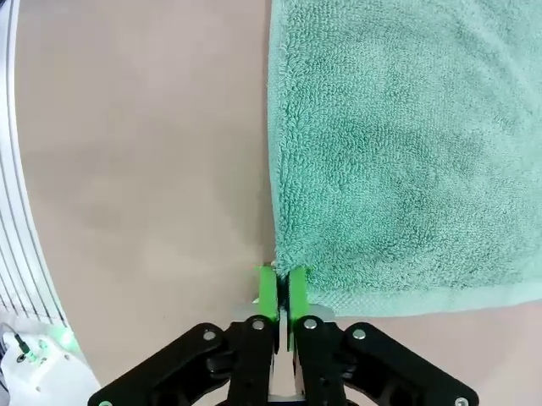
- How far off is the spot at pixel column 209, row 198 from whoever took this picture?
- Approximately 14.6 cm
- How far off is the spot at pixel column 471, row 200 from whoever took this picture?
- Approximately 14.4 cm
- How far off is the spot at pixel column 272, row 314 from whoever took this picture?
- Approximately 11.3 cm
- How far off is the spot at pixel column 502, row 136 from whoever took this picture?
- Approximately 13.1 cm
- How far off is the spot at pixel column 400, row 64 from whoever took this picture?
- Approximately 12.2 cm
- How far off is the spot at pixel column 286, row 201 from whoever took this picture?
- Approximately 14.4 cm
